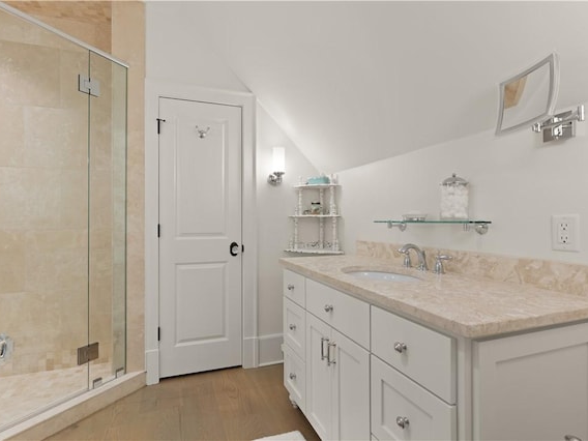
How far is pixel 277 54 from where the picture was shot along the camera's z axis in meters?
2.11

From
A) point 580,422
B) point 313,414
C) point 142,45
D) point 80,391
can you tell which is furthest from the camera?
point 142,45

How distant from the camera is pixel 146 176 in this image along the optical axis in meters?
2.39

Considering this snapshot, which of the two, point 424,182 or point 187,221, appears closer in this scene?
point 424,182

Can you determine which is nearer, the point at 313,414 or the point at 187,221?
the point at 313,414

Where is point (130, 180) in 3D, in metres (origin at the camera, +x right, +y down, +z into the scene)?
(-1.16, -0.28, 2.35)

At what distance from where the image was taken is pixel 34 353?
229 cm

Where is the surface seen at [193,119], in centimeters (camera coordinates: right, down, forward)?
(-77, -77, 253)

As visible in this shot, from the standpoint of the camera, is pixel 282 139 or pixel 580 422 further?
pixel 282 139

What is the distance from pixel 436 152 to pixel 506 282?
28.4 inches

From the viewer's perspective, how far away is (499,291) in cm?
124

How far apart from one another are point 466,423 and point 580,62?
114cm

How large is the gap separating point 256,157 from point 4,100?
1.71 metres

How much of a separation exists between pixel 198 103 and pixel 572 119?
88.5 inches

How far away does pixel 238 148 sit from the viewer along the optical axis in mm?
2655

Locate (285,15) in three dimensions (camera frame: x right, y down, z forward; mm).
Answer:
(-49, -1111, 1814)

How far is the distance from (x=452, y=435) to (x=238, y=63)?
99.6 inches

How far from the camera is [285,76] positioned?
2220 millimetres

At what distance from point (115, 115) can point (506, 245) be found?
2.50m

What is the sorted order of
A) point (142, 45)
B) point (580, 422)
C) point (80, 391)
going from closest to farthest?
point (580, 422), point (80, 391), point (142, 45)

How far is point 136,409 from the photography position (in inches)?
81.0

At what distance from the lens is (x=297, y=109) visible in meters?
2.40

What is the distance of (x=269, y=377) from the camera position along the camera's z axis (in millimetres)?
2499
